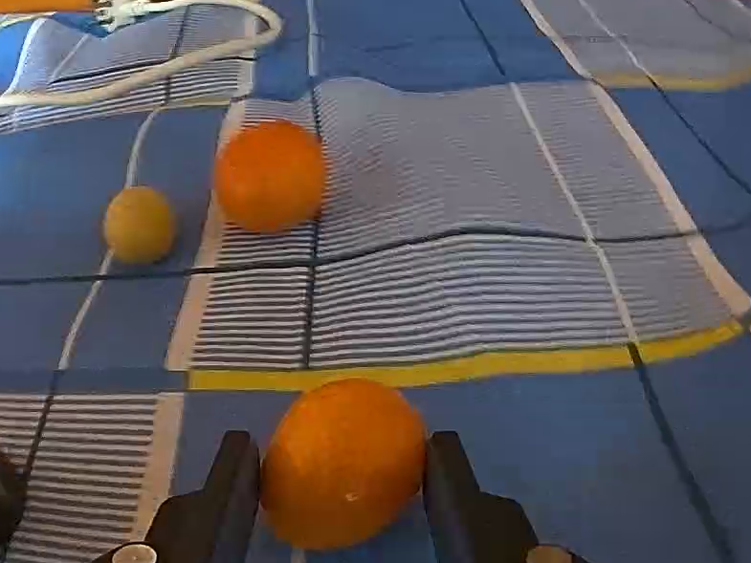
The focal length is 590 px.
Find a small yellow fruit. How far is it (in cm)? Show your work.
Pixel: (137, 225)
Opposite edges: (139, 186), (139, 264)
Size in the image = 264 - 186 = 78 px
Real size ≈ 2.7 cm
Depth = focal length · real size / size in the image = 590 · 2.7 / 78 = 20.4 cm
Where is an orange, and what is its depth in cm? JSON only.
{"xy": [343, 462], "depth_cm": 10.7}
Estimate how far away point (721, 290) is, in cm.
16.2
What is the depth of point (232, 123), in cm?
24.6
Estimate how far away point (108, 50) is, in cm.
31.8
